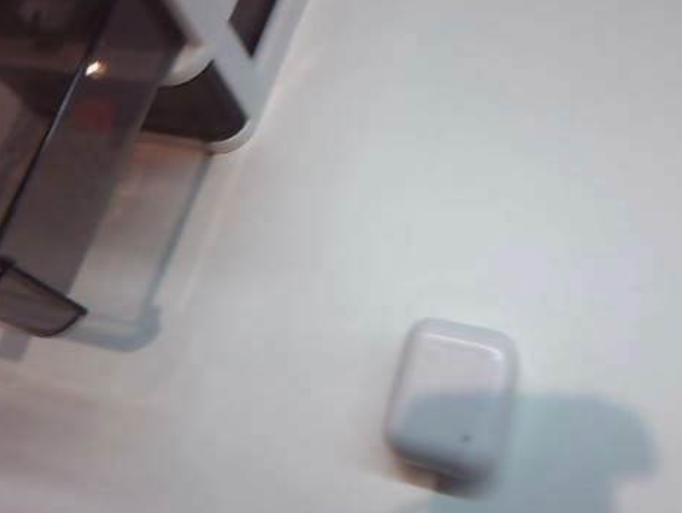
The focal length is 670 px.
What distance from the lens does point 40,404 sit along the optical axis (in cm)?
30.0

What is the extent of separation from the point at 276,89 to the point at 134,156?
8.0 centimetres

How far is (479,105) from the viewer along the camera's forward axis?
0.313 meters

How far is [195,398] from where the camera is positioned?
0.282 m

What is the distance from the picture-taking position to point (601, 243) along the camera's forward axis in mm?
266

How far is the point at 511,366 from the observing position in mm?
239

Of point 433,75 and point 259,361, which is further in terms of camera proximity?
point 433,75

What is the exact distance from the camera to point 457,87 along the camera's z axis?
12.65 inches

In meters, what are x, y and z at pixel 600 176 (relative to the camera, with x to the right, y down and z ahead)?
(0.110, -0.034, 0.280)

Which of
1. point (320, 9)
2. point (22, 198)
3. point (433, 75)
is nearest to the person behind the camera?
point (22, 198)

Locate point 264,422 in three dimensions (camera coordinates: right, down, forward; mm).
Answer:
(-31, 67, 269)

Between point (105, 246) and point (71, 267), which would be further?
point (105, 246)

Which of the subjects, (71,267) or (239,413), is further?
(239,413)

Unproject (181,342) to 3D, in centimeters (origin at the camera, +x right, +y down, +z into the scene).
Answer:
(-6.9, 3.8, 29.6)

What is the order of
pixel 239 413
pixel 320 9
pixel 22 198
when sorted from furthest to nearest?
pixel 320 9, pixel 239 413, pixel 22 198

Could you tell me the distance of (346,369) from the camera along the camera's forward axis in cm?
27.0

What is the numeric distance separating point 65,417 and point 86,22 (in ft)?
0.565

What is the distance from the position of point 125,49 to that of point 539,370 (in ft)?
0.652

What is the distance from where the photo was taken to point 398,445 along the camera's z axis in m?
0.234

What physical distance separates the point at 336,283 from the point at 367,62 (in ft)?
0.402

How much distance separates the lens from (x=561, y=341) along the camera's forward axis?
0.252 meters

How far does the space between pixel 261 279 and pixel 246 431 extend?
68mm

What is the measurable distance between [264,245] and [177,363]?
0.210 ft
